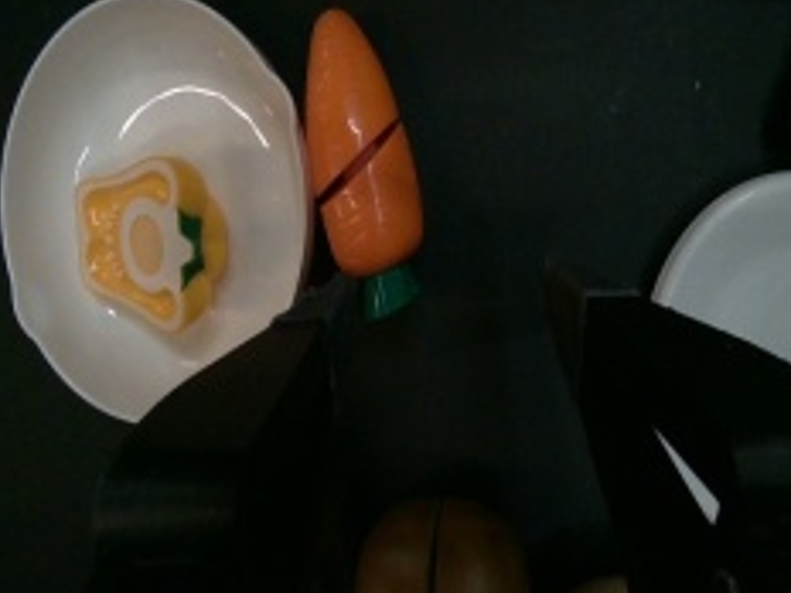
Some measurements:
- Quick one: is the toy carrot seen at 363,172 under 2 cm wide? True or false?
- False
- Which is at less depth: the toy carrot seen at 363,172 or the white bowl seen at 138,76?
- The toy carrot
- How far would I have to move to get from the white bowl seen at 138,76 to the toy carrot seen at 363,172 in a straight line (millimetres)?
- 103 mm
